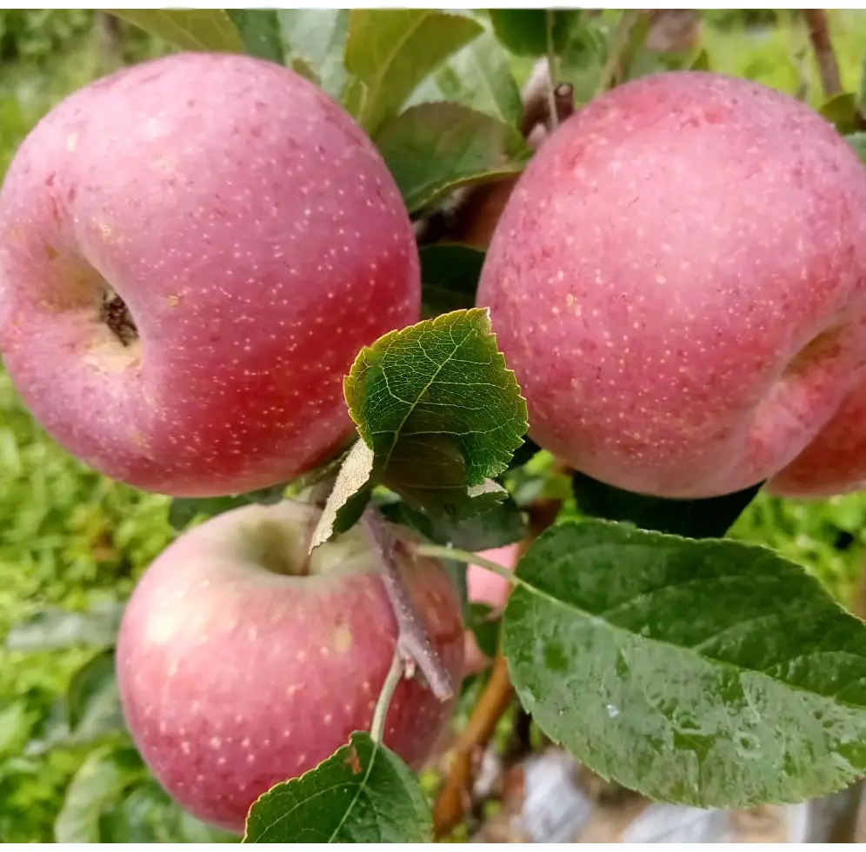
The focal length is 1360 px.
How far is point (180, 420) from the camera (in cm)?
25.2
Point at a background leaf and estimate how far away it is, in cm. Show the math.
Location: (662, 509)
Opposite edges: (575, 498), (738, 515)
Size in pixels = √((738 - 575)² + (515 - 498)²) = 164 px
Real size ≈ 3.8 cm
Distance = focal length × real size / size in pixels = 1360 × 3.8 / 164 = 31.5 cm
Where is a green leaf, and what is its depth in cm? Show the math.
Location: (429, 421)
Opposite edges: (315, 544), (489, 316)
Size in pixels = √((489 - 315)² + (544 - 316)²) = 287 px
Real size ≈ 5.0 cm
Distance = focal length × real size / size in pixels = 1360 × 5.0 / 287 = 23.7 cm
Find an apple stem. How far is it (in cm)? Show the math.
Location: (405, 612)
Opposite edges: (367, 509), (442, 701)
Size in pixels = √((442 - 367)² + (701 - 509)²) = 206 px
Real size ≈ 4.2 cm
Distance = focal length × real size / size in pixels = 1360 × 4.2 / 206 = 27.7 cm
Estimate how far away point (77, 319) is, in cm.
27.1
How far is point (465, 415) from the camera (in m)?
0.24
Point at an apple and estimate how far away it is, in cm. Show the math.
Location: (270, 657)
Opposite edges: (124, 709), (456, 592)
Size in pixels = √((456 - 124)² + (709 - 592)²) = 352 px
Real size ≈ 7.4 cm
Distance = focal length × real size / size in pixels = 1360 × 7.4 / 352 = 28.6 cm
